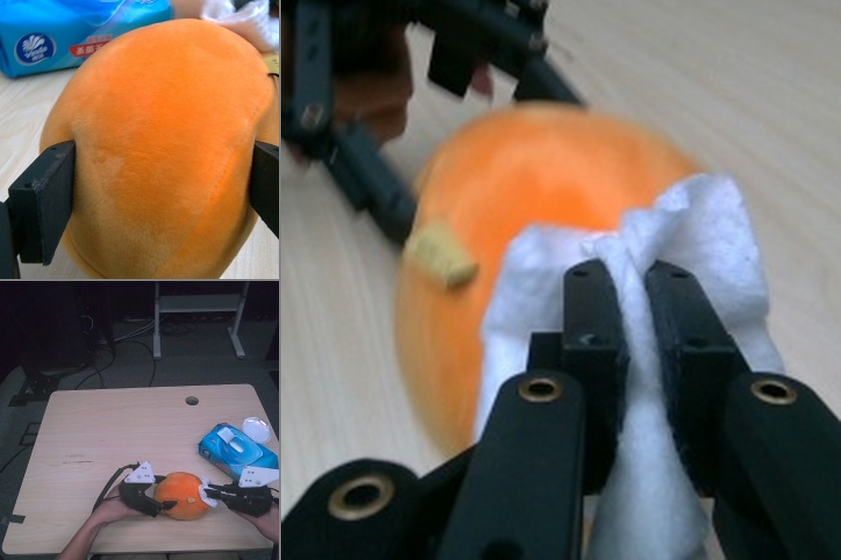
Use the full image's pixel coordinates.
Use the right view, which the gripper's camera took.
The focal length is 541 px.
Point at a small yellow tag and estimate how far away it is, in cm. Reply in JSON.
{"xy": [440, 256], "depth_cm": 12.2}
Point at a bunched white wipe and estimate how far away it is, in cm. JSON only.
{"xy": [691, 248], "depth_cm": 11.3}
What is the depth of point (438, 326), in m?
0.12
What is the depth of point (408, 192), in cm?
16.1
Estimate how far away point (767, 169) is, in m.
0.31
